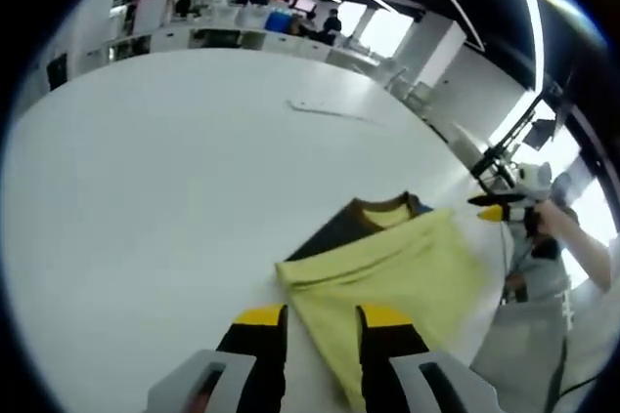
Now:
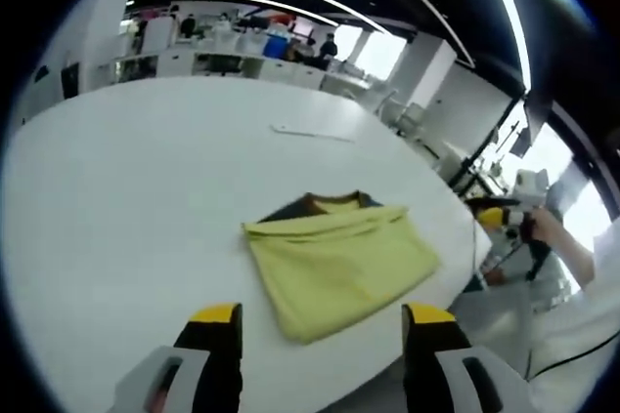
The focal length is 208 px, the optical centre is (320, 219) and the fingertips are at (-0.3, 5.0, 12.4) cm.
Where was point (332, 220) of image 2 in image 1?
[387, 239]
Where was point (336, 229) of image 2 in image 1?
[393, 255]
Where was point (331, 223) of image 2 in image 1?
[387, 244]
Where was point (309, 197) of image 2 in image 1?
[356, 204]
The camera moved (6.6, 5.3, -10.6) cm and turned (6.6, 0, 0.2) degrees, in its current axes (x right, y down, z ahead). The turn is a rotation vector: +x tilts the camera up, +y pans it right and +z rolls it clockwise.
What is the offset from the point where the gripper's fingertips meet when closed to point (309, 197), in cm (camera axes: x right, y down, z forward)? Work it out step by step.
In image 1: (356, 204)
Lens distortion: small
Without the rotation = (356, 204) rotated by (-6.6, 0, -0.2) degrees = (356, 228)
Shift in x = 356 − 309 = 47 px
Pixels from centre = 356 − 320 = 36 px
Depth = (focal length × move right − pixels from centre × move ahead) / shift = (208 × 6.6 − 36 × (-10.6)) / 47 = (1372.8 − (-381.6)) / 47 = 1754.4 / 47 = 37.3 cm
Right of the camera ≈ -1.9 cm
Down from the camera ≈ -3.8 cm
Offset = (right, down, depth) − fingertips = (-1.9, -3.8, 37.3) − (-0.3, 5.0, 12.4) = (-1.6, -8.8, 24.9) cm
Between the fingers? no
